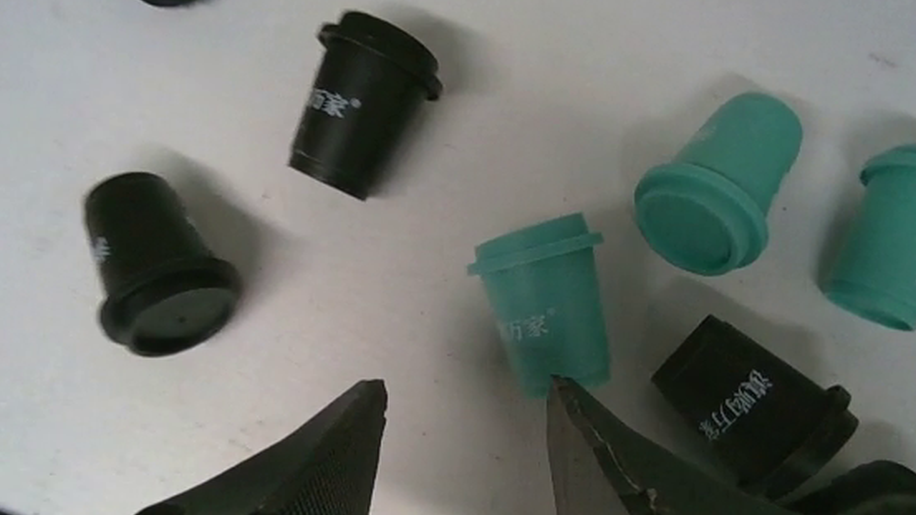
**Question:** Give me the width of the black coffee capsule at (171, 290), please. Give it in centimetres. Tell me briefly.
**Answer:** Around 2.8 cm, I'd say.

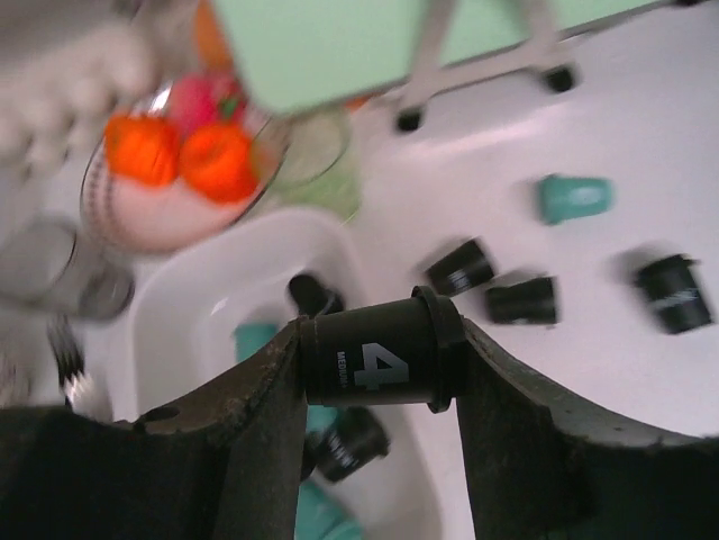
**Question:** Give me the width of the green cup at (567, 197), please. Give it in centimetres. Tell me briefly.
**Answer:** Around 2.9 cm, I'd say.

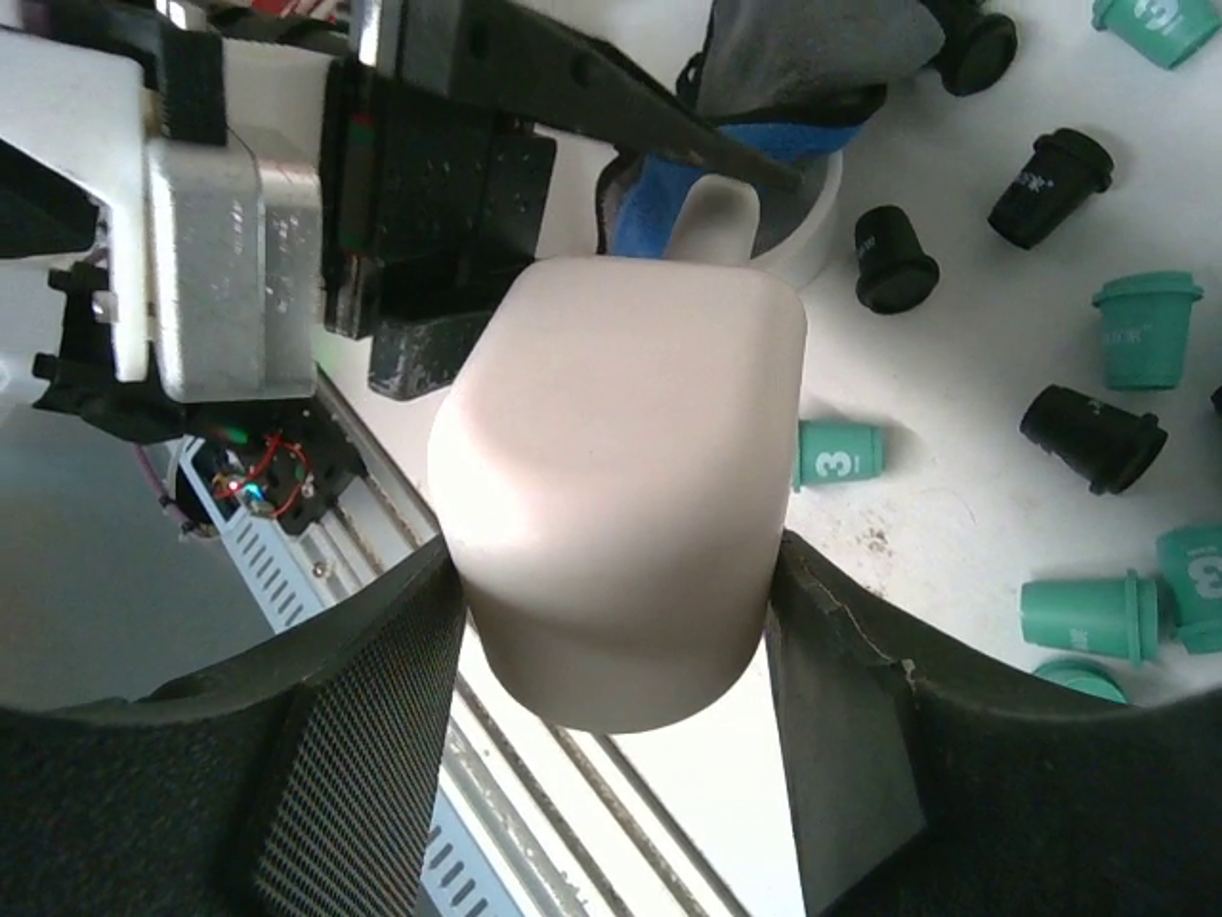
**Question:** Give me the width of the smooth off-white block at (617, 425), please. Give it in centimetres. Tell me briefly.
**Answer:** Around 5.6 cm, I'd say.

